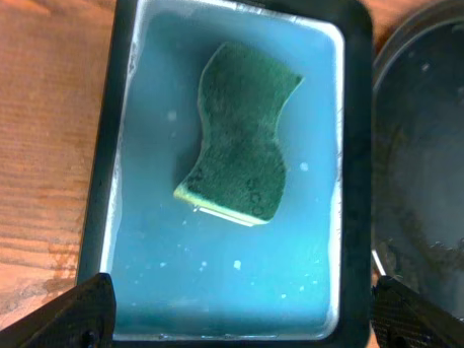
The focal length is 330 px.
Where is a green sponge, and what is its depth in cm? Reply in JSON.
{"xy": [233, 184], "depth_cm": 21.8}
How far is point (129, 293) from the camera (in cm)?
22.0
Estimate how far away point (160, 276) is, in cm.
22.6
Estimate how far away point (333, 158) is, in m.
0.266
